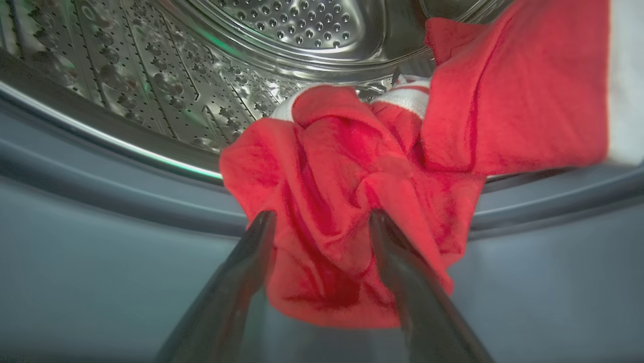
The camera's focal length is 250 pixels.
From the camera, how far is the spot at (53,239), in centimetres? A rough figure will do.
10 centimeters

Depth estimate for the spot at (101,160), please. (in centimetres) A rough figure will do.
12 centimeters

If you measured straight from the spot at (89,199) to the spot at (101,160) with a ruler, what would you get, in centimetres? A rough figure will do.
2 centimeters

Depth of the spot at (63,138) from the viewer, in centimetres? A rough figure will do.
12 centimeters

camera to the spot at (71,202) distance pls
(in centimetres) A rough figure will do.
11 centimeters

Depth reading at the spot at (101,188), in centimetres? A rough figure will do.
12 centimeters

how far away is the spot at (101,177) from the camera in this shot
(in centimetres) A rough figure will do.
12 centimeters

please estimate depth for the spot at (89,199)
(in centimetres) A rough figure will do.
12 centimeters

